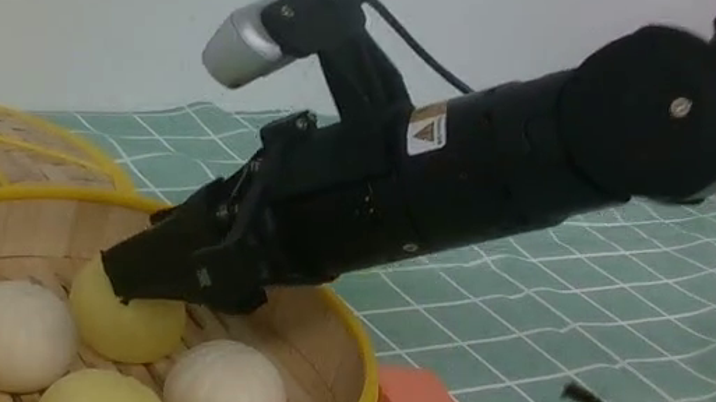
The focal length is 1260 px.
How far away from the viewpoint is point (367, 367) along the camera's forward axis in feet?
1.824

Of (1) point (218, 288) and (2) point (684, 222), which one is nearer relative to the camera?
(1) point (218, 288)

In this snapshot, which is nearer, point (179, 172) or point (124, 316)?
point (124, 316)

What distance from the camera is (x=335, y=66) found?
1.603 feet

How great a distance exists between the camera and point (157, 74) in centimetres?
93.2

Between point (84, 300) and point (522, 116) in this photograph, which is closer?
point (522, 116)

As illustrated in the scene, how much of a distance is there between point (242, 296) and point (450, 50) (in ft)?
2.091

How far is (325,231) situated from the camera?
0.498m

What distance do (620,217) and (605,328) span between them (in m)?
0.249

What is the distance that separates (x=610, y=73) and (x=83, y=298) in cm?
25.3

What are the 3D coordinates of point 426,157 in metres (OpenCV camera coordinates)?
(0.025, -0.016, 0.480)

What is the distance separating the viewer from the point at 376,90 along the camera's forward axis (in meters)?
0.489

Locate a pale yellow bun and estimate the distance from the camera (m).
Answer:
(124, 323), 0.558 m

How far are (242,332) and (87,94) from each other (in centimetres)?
35.0

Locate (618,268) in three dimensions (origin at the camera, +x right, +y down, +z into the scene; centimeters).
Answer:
(19.2, 5.0, 98.6)

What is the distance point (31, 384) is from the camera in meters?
0.500

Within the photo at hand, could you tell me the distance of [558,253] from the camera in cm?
97.7

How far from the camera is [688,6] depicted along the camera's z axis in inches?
50.83
